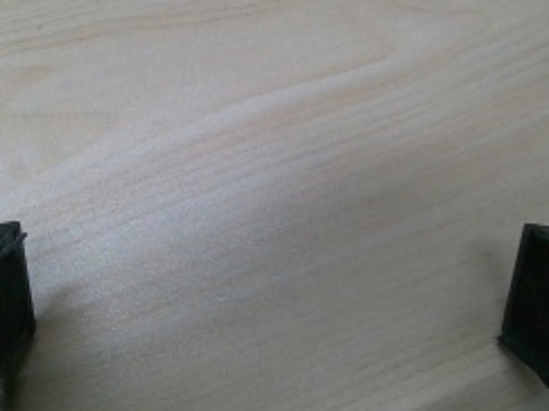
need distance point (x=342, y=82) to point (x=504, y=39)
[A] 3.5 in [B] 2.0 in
B
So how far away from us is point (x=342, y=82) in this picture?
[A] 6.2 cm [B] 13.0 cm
B
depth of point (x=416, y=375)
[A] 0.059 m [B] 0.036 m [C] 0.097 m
C
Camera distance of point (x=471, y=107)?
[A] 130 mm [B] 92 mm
A
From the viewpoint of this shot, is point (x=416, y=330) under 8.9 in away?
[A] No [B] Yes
B
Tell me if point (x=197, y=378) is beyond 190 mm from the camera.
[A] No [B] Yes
A
